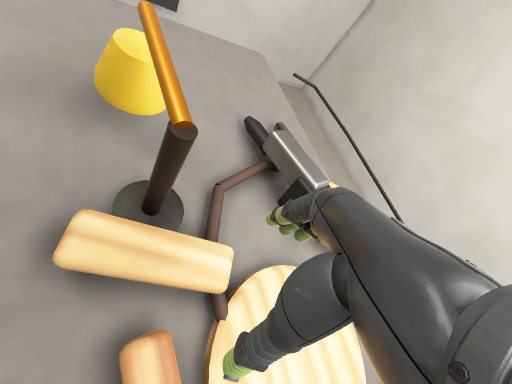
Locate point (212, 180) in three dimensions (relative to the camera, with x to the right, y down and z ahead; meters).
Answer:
(-0.084, -0.022, 0.437)

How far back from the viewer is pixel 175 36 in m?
0.602

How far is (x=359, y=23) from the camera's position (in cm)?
216.3

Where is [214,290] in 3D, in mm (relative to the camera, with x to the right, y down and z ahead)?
(-54, 129, 296)

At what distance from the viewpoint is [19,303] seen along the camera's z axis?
0.234m

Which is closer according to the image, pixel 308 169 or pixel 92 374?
pixel 92 374

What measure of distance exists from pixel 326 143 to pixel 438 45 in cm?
112.0

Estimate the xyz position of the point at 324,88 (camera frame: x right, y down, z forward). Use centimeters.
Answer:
(76.4, -115.4, 252.1)

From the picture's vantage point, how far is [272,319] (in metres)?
0.113

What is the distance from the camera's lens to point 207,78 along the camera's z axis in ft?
1.921

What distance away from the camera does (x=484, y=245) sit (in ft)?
5.308

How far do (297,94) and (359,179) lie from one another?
1.211 m

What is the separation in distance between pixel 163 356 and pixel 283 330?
0.655 ft

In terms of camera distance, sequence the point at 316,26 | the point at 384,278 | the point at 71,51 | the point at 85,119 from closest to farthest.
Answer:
the point at 384,278 < the point at 85,119 < the point at 71,51 < the point at 316,26

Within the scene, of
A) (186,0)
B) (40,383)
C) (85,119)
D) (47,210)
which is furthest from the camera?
(186,0)

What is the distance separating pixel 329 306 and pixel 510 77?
7.384 ft

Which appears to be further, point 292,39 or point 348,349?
point 292,39

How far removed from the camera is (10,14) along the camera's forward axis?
1.264ft

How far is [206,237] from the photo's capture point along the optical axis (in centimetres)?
35.3

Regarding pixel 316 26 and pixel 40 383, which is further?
pixel 316 26

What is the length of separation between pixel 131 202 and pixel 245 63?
605 mm

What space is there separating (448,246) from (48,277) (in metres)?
2.344

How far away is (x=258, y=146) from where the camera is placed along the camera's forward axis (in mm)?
527
